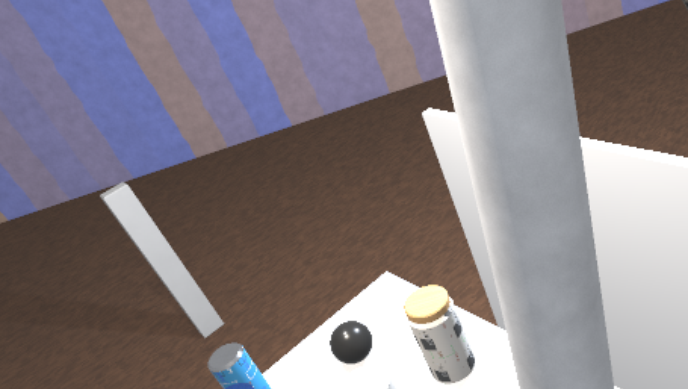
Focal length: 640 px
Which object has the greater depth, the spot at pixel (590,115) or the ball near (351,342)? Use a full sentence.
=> Of the spot at pixel (590,115) and the ball near (351,342), the camera is farther from the spot at pixel (590,115).
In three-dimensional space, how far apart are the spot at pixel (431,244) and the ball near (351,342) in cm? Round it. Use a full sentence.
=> Taking depth into account, the spot at pixel (431,244) and the ball near (351,342) are 134 cm apart.
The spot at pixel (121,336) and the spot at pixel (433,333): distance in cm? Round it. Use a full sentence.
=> Going straight from the spot at pixel (121,336) to the spot at pixel (433,333) covers 200 cm.
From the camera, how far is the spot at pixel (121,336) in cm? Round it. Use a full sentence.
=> The spot at pixel (121,336) lies at roughly 257 cm from the camera.
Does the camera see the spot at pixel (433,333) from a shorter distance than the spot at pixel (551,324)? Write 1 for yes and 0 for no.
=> 0
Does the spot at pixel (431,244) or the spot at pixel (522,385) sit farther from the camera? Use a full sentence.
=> From the camera's viewpoint, the farther of the spot at pixel (431,244) and the spot at pixel (522,385) is the spot at pixel (431,244).
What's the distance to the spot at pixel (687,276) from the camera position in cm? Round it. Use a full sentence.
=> The estimated depth of the spot at pixel (687,276) from the camera is 84 cm.
